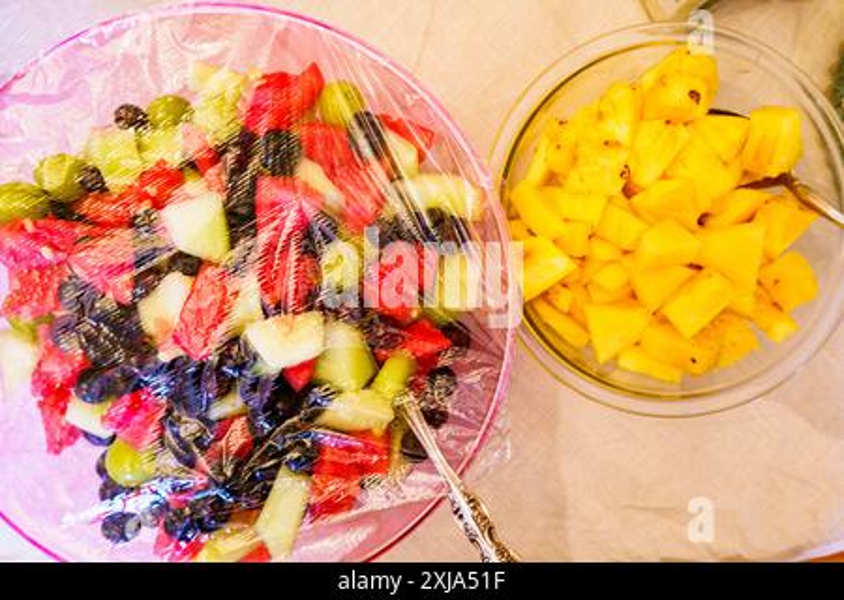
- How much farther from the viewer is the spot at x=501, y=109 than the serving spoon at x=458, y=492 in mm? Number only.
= 110
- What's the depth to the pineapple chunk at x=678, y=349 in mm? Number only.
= 721
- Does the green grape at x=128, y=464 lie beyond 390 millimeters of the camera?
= yes
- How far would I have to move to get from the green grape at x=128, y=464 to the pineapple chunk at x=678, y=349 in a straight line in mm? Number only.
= 303
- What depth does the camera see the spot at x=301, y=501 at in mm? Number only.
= 659
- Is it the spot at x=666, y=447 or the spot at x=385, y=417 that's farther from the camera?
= spot at x=666, y=447
